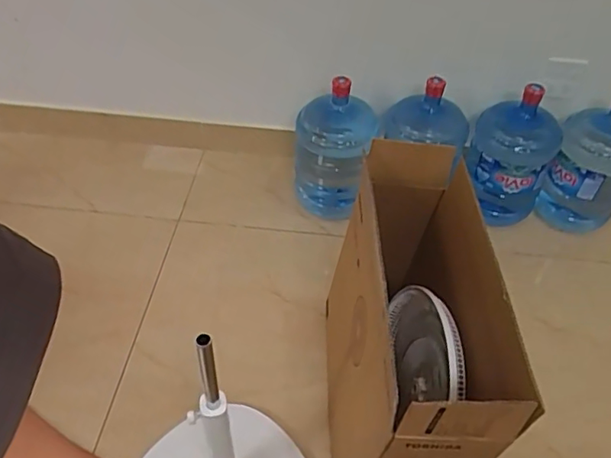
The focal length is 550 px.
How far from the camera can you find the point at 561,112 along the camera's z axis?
1.88 metres

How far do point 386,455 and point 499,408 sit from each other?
22.9 centimetres

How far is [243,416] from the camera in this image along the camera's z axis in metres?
1.38

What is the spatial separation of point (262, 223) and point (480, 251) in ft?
2.84

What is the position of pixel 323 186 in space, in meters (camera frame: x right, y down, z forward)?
(0.057, -0.136, 1.765)

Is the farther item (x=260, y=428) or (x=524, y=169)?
(x=524, y=169)

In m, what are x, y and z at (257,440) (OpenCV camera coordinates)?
(-0.117, 0.507, 1.348)

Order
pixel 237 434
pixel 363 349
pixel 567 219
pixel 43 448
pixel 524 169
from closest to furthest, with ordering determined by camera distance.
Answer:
1. pixel 43 448
2. pixel 363 349
3. pixel 237 434
4. pixel 524 169
5. pixel 567 219

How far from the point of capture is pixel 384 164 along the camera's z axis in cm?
129.8

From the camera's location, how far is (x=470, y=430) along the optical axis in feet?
2.84

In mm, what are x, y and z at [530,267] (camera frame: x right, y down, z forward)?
(716, 122, 1761)

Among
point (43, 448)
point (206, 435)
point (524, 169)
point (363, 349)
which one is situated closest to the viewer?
point (43, 448)

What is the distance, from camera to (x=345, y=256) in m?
1.41

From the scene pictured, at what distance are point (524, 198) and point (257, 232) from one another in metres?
0.86

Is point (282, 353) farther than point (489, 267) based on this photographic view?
Yes

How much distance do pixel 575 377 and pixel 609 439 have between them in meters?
0.17

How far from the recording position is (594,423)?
1452mm

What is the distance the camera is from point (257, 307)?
177.3 cm

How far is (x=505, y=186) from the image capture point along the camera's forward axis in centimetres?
171.3

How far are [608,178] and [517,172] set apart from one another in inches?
10.04

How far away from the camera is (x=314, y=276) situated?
1.81 metres

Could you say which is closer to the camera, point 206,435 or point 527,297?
point 206,435

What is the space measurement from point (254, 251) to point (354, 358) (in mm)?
746
